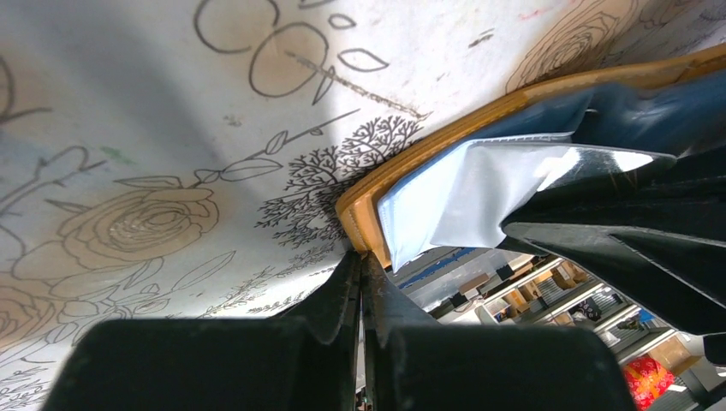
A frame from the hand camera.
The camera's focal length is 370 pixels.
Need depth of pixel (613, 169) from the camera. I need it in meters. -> Depth: 0.112 meters.
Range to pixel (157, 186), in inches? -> About 2.4 inches.
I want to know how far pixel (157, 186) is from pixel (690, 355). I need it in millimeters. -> The distance is about 4463 millimeters.
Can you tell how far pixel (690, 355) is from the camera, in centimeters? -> Approximately 320.3 centimeters.
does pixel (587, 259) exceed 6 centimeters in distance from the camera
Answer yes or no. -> Yes
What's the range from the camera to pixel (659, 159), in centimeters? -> It's about 10.7 centimeters away.
